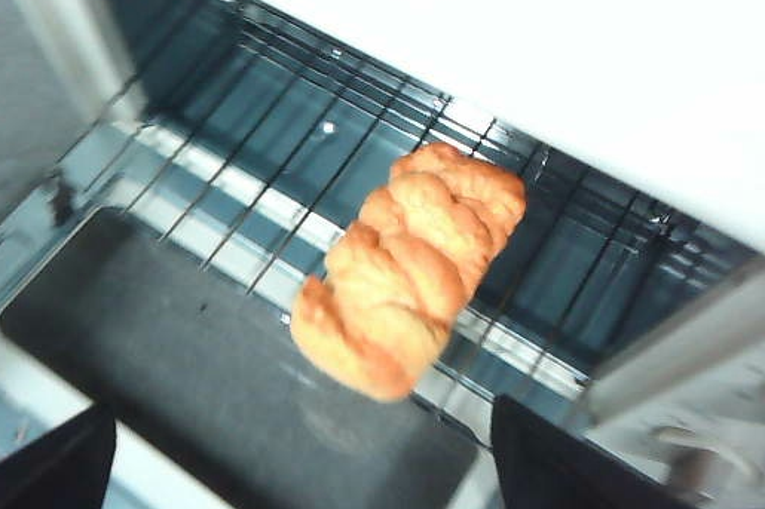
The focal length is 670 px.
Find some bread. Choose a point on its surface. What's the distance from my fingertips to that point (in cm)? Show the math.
Where the fingertips would meet: pixel (308, 419), depth ≈ 12.3 cm
Bread: pixel (407, 264), depth ≈ 23.5 cm
Forward = object depth − fingertip depth = 23.5 − 12.3 = 11.2 cm
Right of the fingertips ≈ 3.6 cm
Down from the fingertips ≈ -2.8 cm
Distance = √(forward² + right² + down²) = √(11.2² + 3.6² + (-2.8)²) = 12.1 cm
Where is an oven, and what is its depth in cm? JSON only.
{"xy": [272, 491], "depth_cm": 32.5}
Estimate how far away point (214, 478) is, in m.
0.329
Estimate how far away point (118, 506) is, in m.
0.292
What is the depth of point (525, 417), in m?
0.110
